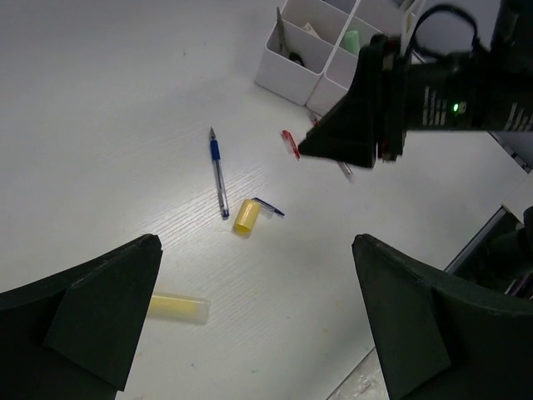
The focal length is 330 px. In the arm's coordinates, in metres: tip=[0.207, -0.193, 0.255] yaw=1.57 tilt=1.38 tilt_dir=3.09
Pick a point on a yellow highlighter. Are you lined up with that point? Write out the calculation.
Yellow highlighter: at (186, 308)
Where the gripper would land, going straight down: (206, 319)
Offset right in the picture ≈ -0.023 m
Offset up in the picture ≈ 0.010 m
Picture right, in the arm's axes = (cos(yaw), sin(yaw)) = (cos(1.57), sin(1.57)) = (0.001, 1.000)
Picture up, in the arm's axes = (-sin(yaw), cos(yaw)) = (-1.000, 0.001)
Move = offset right × picture right + offset up × picture up = -0.023 × (0.001, 1.000) + 0.010 × (-1.000, 0.001) = (-0.010, -0.023) m
Target = tip + move = (0.207, -0.193) + (-0.010, -0.023) = (0.197, -0.216) m
Length of the move = √((-0.010)² + (-0.023)²) = 0.025 m
Lined up (within 0.02 m)? 0.025 ≥ 0.02, so no
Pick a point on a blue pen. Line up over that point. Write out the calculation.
Blue pen: at (215, 154)
Where the gripper would land, going straight down: (206, 319)
Offset right in the picture ≈ -0.006 m, after correcting for the viewing angle (in raw pixels, the point is right of the landing spot)
Offset up in the picture ≈ 0.212 m
Picture right, in the arm's axes = (cos(yaw), sin(yaw)) = (cos(1.57), sin(1.57)) = (0.001, 1.000)
Picture up, in the arm's axes = (-sin(yaw), cos(yaw)) = (-1.000, 0.001)
Move = offset right × picture right + offset up × picture up = -0.006 × (0.001, 1.000) + 0.212 × (-1.000, 0.001) = (-0.212, -0.006) m
Target = tip + move = (0.207, -0.193) + (-0.212, -0.006) = (-0.005, -0.199) m
Length of the move = √((-0.212)² + (-0.006)²) = 0.212 m
Lined up already (within 0.02 m)? 0.212 ≥ 0.02, so no
